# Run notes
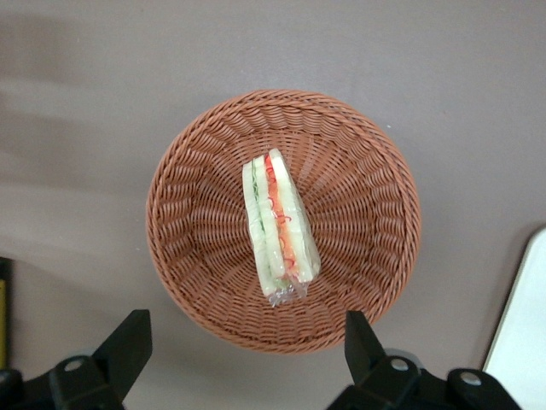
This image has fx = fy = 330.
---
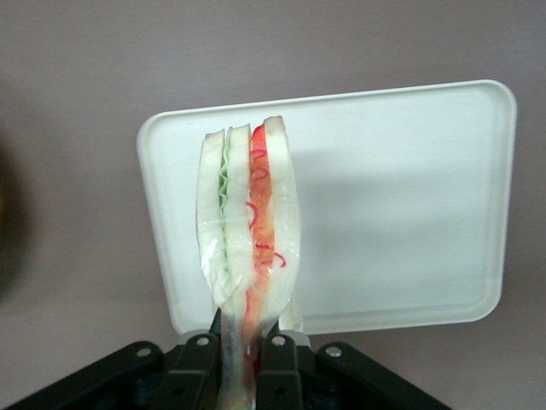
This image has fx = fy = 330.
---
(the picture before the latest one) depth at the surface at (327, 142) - 37.1 cm.
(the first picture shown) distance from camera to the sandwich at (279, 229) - 30.2 cm.
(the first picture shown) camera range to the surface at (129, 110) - 38.9 cm.
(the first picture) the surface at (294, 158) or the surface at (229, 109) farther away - The surface at (294, 158).
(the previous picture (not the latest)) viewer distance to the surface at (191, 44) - 36.8 cm.
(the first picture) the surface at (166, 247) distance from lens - 37.5 cm.
